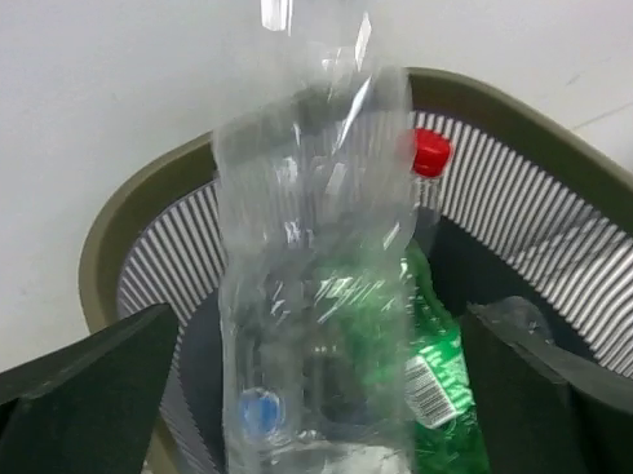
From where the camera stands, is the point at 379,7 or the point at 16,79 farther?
the point at 379,7

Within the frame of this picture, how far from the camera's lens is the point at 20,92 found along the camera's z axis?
0.264 metres

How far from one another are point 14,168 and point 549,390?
30.0 cm

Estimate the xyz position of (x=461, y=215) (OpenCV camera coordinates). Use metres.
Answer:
(0.103, -0.015, 0.356)

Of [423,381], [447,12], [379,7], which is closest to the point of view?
[423,381]

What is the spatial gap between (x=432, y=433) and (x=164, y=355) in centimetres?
14.4

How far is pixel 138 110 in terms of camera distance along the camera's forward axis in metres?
0.297

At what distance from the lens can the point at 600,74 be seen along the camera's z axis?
0.460m

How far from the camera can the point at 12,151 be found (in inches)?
11.14

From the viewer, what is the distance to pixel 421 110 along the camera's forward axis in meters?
0.320

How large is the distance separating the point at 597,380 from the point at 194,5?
26.2 centimetres

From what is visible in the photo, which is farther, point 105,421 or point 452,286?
point 452,286

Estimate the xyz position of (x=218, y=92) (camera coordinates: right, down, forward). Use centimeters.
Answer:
(-5.9, -8.7, 31.1)

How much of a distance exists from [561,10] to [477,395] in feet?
1.192

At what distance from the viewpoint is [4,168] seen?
0.288 meters

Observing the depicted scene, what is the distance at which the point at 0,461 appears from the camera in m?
0.075

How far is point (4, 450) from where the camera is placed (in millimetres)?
76
